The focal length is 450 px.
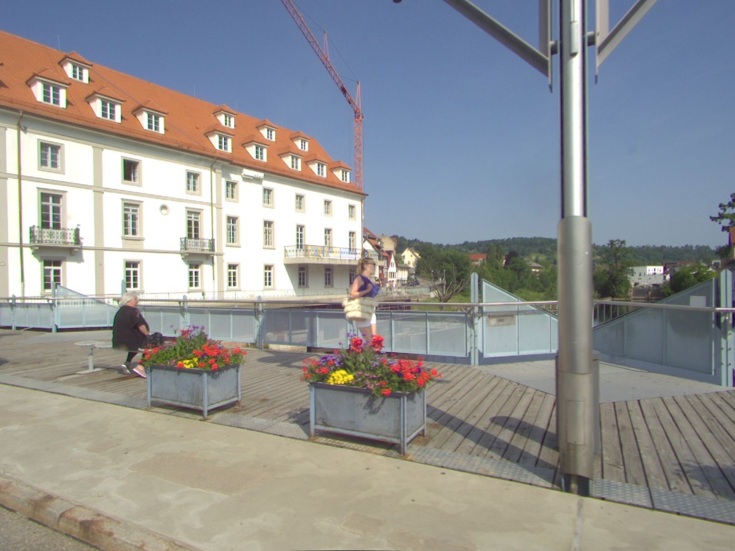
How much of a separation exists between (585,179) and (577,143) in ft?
0.81

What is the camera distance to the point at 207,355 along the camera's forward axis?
4.84 m

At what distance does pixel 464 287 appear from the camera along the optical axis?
7848 centimetres

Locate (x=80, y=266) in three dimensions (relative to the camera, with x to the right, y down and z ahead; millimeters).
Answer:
(-17024, -503, 25896)

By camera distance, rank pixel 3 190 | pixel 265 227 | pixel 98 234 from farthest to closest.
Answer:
pixel 265 227, pixel 98 234, pixel 3 190

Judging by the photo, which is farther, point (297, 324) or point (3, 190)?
point (3, 190)

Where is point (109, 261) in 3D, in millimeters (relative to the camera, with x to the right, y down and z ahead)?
(-16039, -873, 27225)

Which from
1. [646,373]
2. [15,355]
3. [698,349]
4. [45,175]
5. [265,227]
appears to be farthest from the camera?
[265,227]

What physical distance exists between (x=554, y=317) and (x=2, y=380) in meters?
8.80

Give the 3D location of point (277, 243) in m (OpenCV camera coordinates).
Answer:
(-7.87, -2.65, 38.75)

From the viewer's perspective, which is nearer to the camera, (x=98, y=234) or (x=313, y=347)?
(x=313, y=347)

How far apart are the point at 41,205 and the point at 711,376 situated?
29551 millimetres

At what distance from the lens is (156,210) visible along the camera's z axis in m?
29.8

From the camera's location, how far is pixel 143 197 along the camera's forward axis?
1145 inches

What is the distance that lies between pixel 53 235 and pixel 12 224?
6.42 feet

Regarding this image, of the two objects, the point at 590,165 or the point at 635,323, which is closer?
the point at 590,165

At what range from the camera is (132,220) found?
28693 mm

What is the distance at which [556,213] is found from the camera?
3.12m

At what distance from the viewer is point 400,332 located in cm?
807

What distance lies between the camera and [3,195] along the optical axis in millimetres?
22967

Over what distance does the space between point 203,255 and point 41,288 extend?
10536 millimetres

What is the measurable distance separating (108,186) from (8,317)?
1541 centimetres

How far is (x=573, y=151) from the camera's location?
3.01 meters
